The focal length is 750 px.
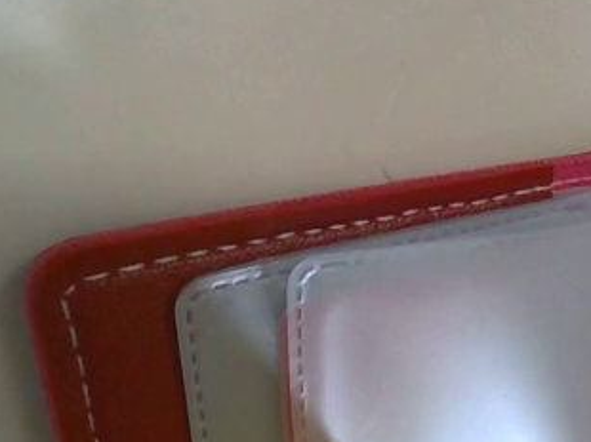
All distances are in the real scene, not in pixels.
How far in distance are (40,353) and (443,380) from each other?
4.1 cm

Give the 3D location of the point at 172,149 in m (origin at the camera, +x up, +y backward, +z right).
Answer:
(0.006, -0.071, -0.011)

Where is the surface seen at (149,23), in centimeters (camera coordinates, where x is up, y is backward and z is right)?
(1.7, -6.8, -1.2)

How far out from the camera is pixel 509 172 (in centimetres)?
8.5

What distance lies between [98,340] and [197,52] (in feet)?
0.09

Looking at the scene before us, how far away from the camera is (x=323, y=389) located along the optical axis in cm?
7.5

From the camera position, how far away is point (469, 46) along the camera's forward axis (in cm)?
8.1

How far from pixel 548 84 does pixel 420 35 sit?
0.02 meters

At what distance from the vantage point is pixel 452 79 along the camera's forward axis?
0.08m

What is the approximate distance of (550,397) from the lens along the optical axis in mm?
87

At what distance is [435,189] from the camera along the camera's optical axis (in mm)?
81

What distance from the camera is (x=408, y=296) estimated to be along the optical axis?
0.08 metres

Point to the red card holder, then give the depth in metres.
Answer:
(138, 423), 0.071 metres

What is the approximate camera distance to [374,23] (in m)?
0.08
